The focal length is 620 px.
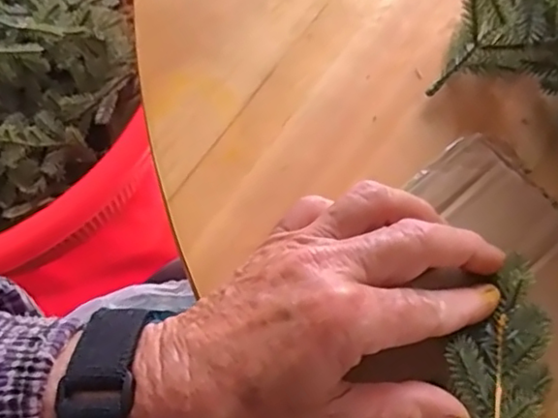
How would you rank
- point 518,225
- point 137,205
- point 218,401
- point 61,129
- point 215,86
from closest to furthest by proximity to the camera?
point 218,401
point 518,225
point 215,86
point 61,129
point 137,205

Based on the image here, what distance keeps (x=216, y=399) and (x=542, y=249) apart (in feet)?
0.519

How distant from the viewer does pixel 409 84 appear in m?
0.317

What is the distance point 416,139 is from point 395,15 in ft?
0.244

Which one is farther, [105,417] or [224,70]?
[224,70]

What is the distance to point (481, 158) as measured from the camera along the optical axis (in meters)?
0.292

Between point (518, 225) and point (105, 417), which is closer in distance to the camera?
point (105, 417)

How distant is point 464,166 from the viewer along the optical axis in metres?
0.291

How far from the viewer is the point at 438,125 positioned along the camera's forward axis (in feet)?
1.013

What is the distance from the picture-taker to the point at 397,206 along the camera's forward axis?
0.246 meters

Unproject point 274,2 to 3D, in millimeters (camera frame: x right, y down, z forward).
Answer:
(-2, -112, 342)

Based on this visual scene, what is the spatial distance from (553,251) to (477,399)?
0.257 feet

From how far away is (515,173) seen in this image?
0.944ft

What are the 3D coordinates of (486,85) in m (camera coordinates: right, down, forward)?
(0.103, -0.061, 0.310)

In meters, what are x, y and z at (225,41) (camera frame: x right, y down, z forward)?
(-0.028, -0.088, 0.332)

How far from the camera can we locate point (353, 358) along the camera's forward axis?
21.1 centimetres

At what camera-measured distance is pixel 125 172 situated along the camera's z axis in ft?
1.503

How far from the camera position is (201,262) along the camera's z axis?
283 mm

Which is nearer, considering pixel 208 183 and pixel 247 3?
pixel 208 183

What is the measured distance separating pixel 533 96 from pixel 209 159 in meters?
0.163

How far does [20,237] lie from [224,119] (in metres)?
0.206

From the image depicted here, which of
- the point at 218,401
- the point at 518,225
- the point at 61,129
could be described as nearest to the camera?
the point at 218,401

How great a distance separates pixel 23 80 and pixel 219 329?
34.3cm
